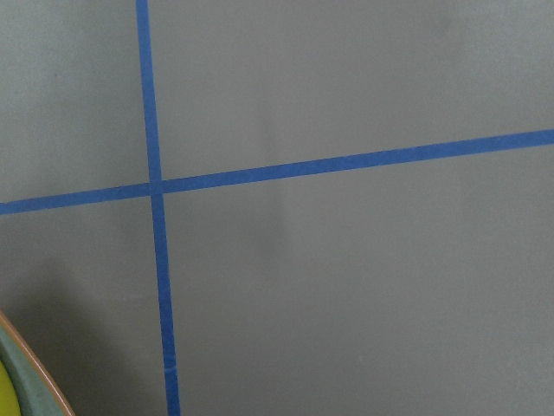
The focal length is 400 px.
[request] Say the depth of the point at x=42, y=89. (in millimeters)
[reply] Depth: 332 mm.
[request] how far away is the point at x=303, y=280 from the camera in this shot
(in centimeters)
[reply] 28.9 cm from the camera.
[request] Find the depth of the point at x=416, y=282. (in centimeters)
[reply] I'd say 27.6 cm.
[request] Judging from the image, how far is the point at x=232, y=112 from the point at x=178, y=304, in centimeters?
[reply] 15.1 cm or so.
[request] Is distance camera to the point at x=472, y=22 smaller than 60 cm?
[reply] Yes.
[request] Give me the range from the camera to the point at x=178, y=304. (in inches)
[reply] Around 11.9 in.
